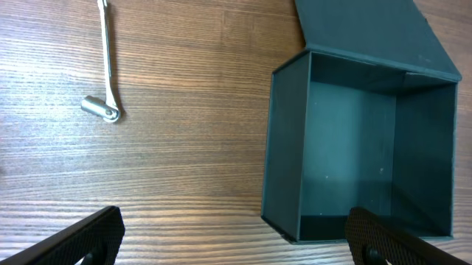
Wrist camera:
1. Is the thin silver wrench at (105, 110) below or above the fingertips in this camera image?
above
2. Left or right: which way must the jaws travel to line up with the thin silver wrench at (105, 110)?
left
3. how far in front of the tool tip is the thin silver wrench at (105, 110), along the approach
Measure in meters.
0.152
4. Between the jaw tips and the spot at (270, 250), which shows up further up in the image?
the jaw tips
